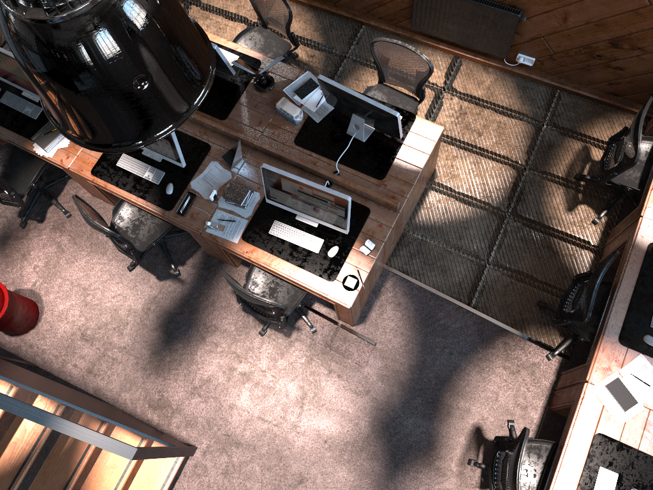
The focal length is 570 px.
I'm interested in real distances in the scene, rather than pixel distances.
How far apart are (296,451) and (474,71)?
4034 millimetres

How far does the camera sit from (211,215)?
4.64 meters

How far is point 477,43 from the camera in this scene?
18.0 feet

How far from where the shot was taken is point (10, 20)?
1113 mm

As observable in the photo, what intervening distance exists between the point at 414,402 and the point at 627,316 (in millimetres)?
1763

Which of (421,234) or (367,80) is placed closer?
(421,234)

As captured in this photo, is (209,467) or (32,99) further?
(32,99)

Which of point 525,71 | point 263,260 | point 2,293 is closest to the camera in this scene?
point 263,260

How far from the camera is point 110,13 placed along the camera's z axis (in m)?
1.11

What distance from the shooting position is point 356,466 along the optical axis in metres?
4.59

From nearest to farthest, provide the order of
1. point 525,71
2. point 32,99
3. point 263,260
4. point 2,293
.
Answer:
point 263,260, point 2,293, point 32,99, point 525,71

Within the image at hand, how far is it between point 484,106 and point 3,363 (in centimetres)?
481

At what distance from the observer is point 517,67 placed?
562 centimetres

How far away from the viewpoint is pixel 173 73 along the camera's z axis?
50.2 inches

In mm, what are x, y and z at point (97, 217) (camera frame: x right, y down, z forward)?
(-1875, -222, 4638)

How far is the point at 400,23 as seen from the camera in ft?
19.3

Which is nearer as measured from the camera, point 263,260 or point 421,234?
point 263,260

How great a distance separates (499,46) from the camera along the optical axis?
5.41m

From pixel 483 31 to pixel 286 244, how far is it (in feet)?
9.24

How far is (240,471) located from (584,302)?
119 inches

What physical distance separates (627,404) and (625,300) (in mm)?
750

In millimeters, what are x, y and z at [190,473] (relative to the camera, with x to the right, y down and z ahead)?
(-1126, 1890, 4676)

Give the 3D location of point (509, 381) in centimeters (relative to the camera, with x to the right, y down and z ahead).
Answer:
(152, 114, 472)
